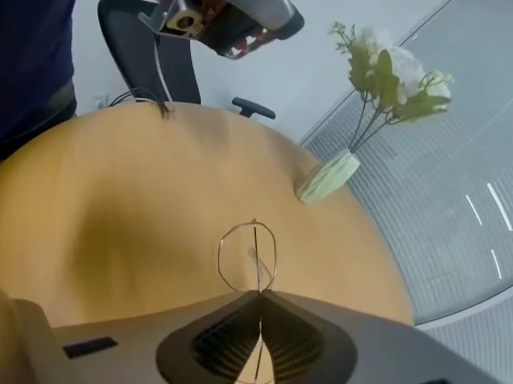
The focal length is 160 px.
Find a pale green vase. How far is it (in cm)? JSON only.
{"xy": [329, 176], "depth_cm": 25.4}
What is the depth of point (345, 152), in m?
0.234
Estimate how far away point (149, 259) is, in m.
0.124
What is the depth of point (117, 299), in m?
0.094
